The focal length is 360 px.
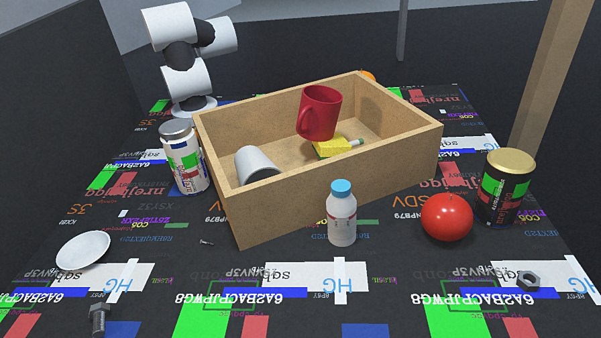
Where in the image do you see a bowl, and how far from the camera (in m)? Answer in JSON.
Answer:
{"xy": [83, 250], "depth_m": 0.628}

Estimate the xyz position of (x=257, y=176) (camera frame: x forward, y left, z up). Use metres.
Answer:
(0.733, 0.087, -0.016)

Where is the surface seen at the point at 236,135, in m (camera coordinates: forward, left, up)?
(0.810, 0.145, 0.075)

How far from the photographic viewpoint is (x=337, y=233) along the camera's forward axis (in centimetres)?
57.3

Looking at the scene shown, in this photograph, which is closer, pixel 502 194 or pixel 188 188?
pixel 502 194

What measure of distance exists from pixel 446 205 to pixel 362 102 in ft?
1.26

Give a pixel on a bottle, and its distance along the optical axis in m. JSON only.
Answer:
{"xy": [341, 214], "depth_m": 0.545}

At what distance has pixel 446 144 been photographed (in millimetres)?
793

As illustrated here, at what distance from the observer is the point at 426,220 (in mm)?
561

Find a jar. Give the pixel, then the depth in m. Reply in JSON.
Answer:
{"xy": [184, 155], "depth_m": 0.666}

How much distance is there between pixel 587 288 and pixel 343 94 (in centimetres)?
58.5

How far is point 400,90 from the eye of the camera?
1019 millimetres

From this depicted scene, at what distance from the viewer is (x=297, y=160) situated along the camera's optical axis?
2.586 feet

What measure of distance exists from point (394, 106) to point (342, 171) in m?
0.23

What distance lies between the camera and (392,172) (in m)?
0.65

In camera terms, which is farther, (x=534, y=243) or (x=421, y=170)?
(x=421, y=170)

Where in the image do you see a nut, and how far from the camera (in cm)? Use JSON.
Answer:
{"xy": [526, 284], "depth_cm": 49.3}

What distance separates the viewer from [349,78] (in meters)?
0.85

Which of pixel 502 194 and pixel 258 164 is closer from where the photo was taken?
pixel 502 194

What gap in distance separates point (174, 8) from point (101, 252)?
1.850ft

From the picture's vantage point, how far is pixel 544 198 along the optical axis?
175.3 centimetres
